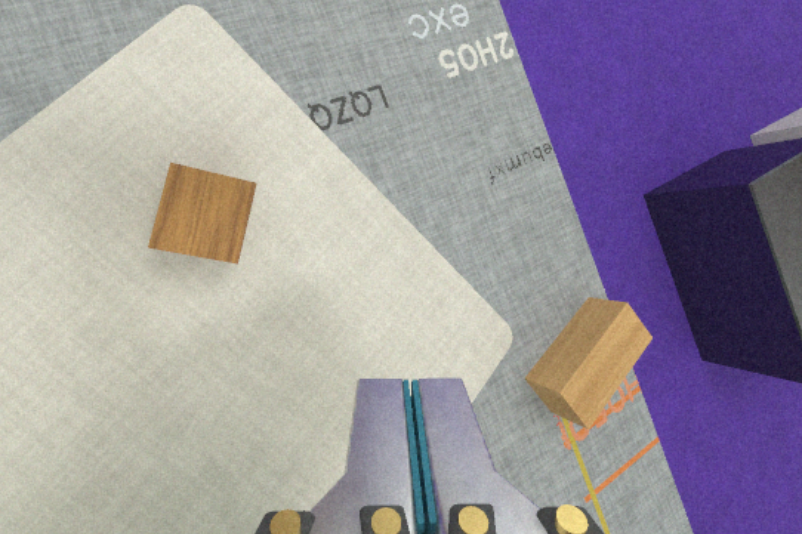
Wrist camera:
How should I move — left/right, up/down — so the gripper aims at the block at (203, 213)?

Just 7.0 centimetres to the left and 1.2 centimetres up.

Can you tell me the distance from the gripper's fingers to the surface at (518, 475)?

Roughly 19.2 centimetres.

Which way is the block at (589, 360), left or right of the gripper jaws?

Should be right.

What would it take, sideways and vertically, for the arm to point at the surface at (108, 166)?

Shift 11.5 centimetres to the left and 2.2 centimetres up.

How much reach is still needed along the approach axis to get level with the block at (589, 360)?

Around 11.3 centimetres forward.

